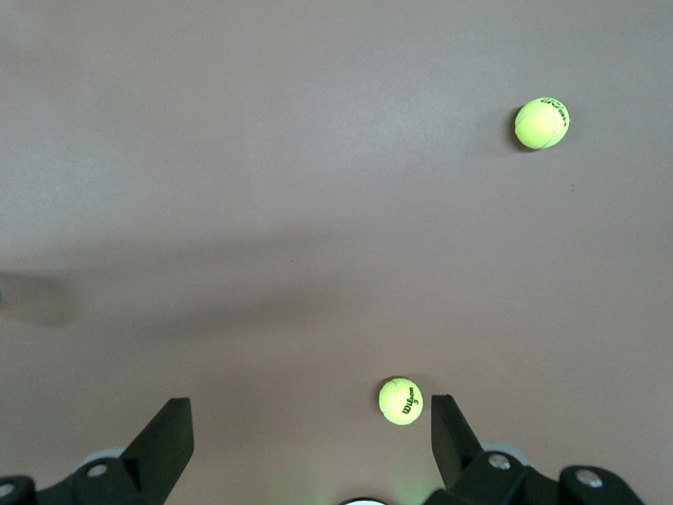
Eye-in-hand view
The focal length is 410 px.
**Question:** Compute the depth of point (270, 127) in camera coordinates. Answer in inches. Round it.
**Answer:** 23 inches

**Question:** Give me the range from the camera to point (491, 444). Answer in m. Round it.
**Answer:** 0.69 meters

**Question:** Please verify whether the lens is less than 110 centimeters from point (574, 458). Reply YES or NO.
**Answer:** YES

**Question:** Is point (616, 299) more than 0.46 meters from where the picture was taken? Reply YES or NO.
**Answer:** YES

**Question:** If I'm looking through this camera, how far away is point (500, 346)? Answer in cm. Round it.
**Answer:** 65 centimeters

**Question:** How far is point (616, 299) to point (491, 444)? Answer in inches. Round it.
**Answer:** 12 inches

